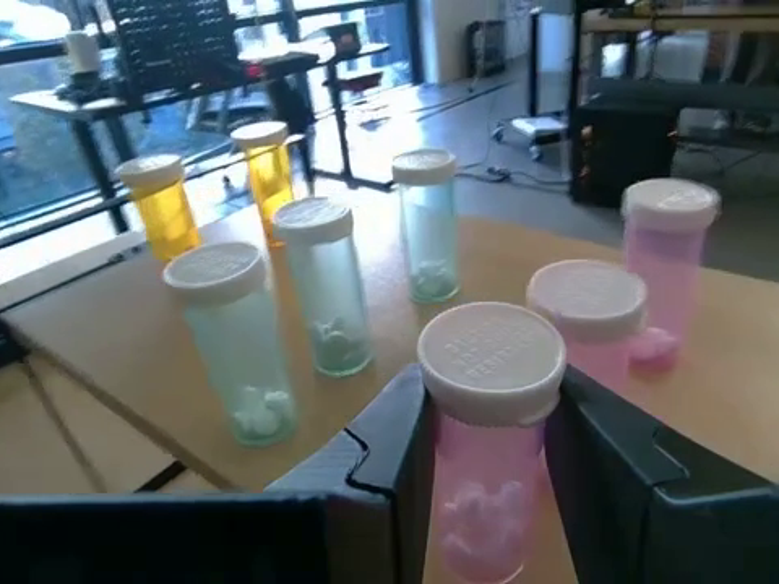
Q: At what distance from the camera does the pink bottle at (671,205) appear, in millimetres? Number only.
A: 157
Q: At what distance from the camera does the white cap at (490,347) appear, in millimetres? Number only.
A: 93
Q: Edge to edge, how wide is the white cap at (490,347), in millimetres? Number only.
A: 24
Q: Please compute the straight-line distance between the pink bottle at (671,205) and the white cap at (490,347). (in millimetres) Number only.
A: 94
